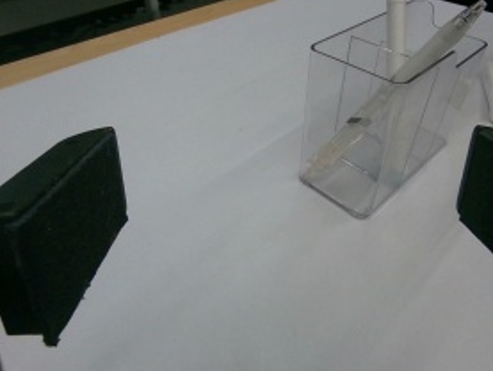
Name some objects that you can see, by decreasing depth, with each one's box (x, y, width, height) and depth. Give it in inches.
- clear plastic pen holder: [299, 0, 187, 218], 8.6 in
- clear pen: [304, 0, 182, 178], 7.8 in

